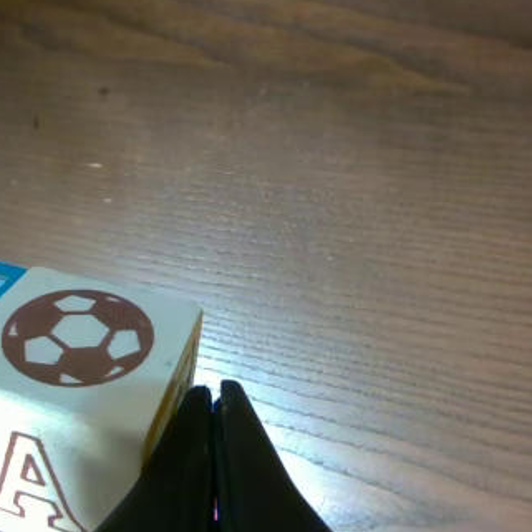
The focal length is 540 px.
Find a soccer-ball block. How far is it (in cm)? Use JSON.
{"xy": [77, 337], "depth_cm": 8.9}
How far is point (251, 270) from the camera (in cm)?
24.3
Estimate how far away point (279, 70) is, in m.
0.24
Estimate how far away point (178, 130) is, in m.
0.25
